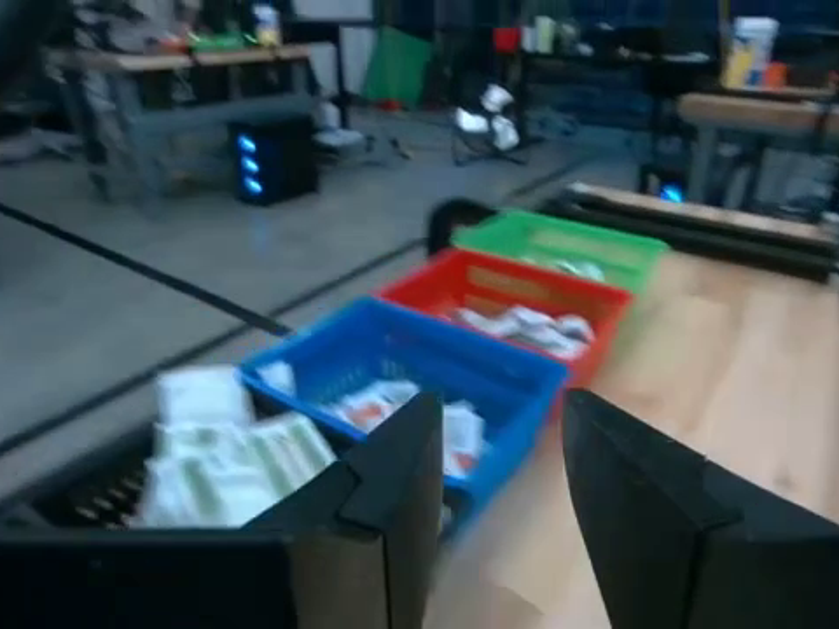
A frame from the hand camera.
Query: How far away along the pointing direction is the blue bin at pixel (374, 341) from the gripper fingertips (centimetres)?
Result: 26.3
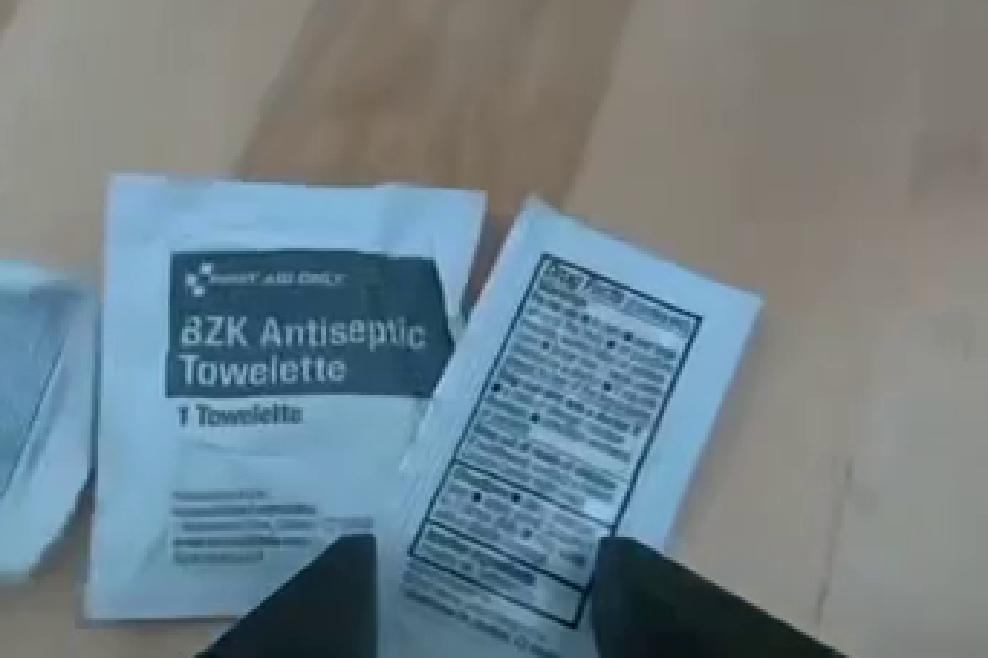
Query: How far away along the pointing direction is the dark label at pixel (299, 321) from the gripper fingertips (centimetres)?
Result: 1.2
